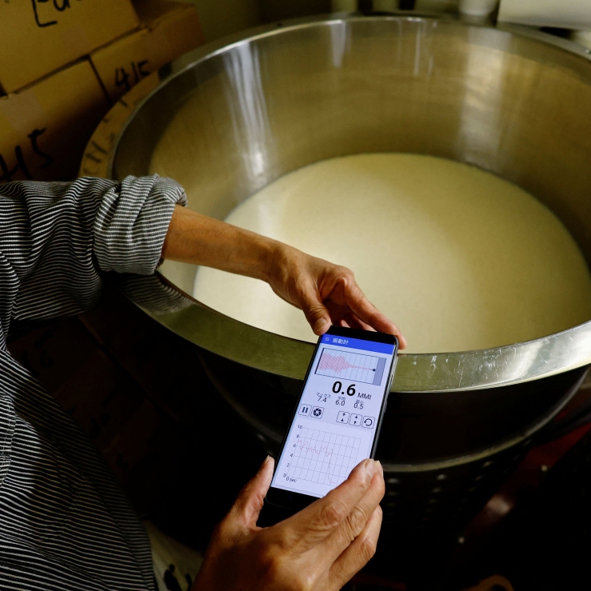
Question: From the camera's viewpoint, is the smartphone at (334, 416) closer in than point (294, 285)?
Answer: yes

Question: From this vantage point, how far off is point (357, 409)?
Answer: approx. 42.9 cm

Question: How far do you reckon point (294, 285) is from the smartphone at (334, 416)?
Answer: approx. 13.2 cm

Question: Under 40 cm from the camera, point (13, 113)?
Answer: no

